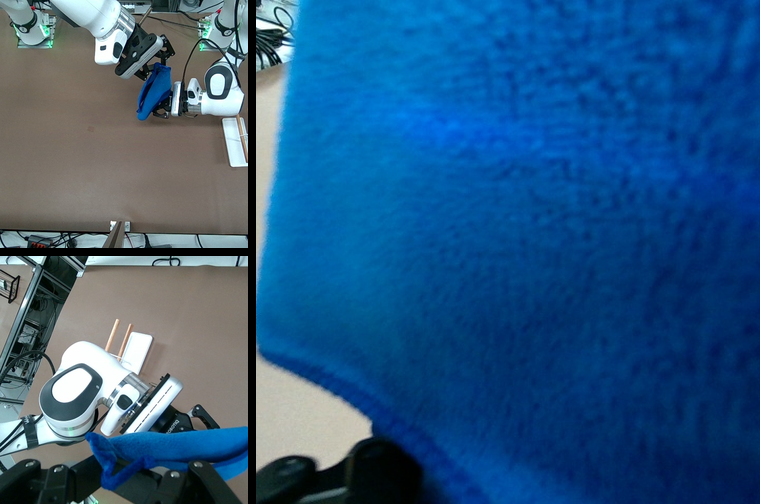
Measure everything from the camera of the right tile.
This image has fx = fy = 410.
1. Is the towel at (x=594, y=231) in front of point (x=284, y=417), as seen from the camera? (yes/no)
yes
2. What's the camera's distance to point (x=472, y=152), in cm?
10 cm
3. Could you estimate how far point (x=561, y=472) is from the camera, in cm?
10 cm
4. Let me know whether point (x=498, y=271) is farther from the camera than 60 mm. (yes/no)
yes
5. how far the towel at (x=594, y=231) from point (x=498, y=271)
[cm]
3 cm
